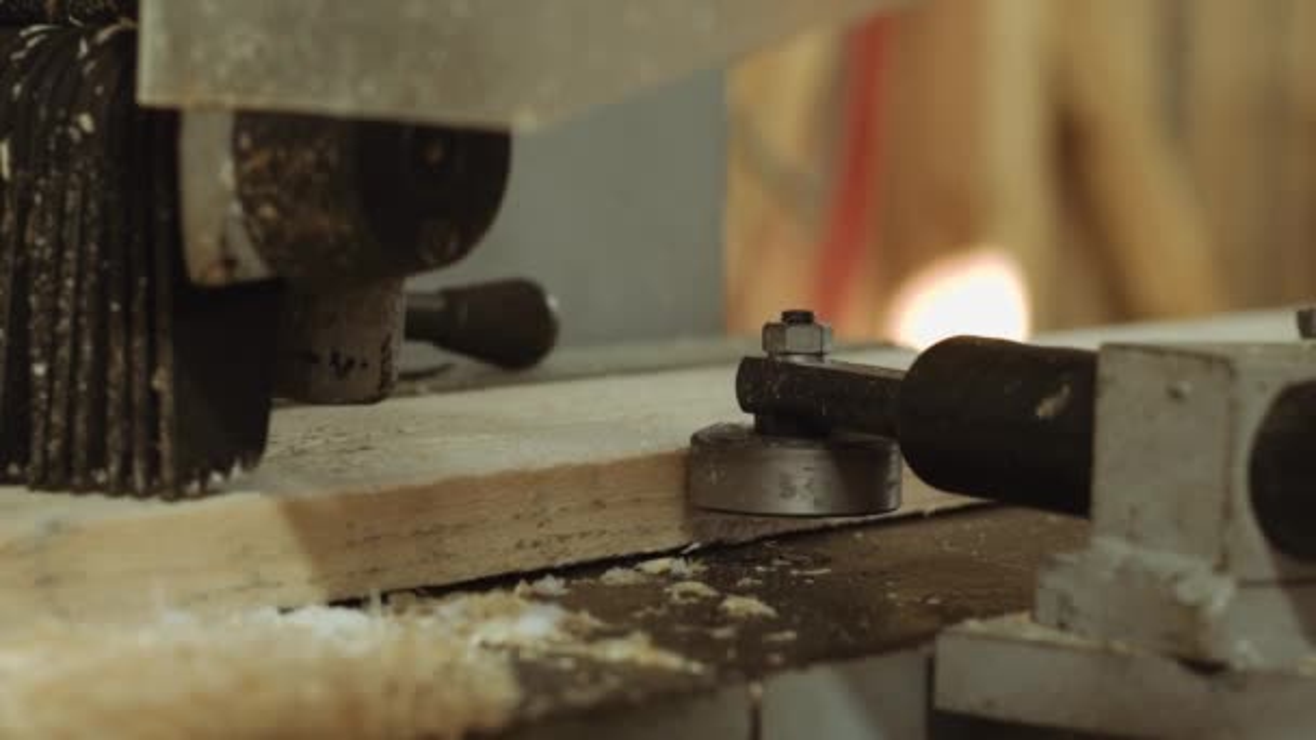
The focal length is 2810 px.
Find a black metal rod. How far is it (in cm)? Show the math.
Position in the image: (953, 416)
Endpoints: (737, 377), (1091, 438)
Apparent size = √((1091 - 737)² + (438 - 377)²) = 359 px
Actual size ≈ 9.0 cm
Distance = focal length × actual size / apparent size = 2810 × 9.0 / 359 = 70.4 cm
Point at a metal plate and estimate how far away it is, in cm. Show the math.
Position in the image: (793, 474)
Endpoints: (689, 468), (899, 479)
Apparent size = √((899 - 689)² + (479 - 468)²) = 210 px
Actual size ≈ 5.7 cm
Distance = focal length × actual size / apparent size = 2810 × 5.7 / 210 = 76.3 cm
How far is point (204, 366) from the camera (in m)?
0.71
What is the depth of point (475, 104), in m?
0.64
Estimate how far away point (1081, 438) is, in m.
0.68
